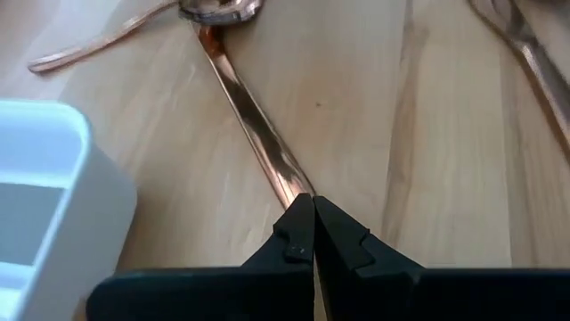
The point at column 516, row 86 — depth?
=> That's 0.133 m.
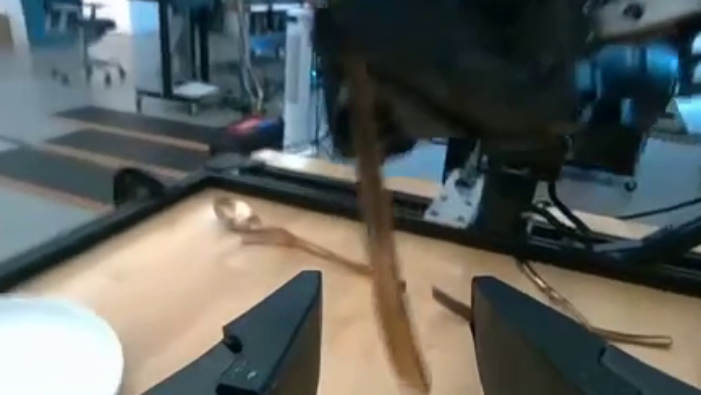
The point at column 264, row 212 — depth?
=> That's 0.611 m.
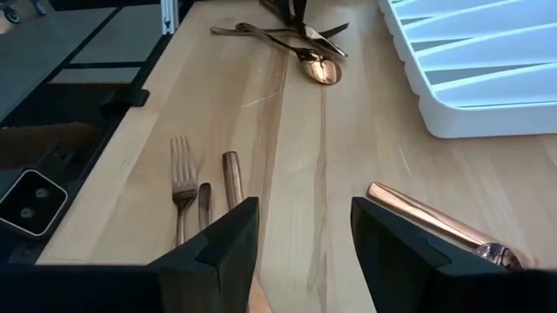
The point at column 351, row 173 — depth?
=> That's 0.246 m.
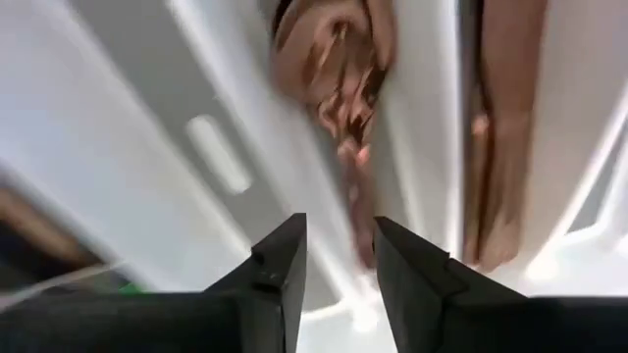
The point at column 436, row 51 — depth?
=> That's 0.122 m.
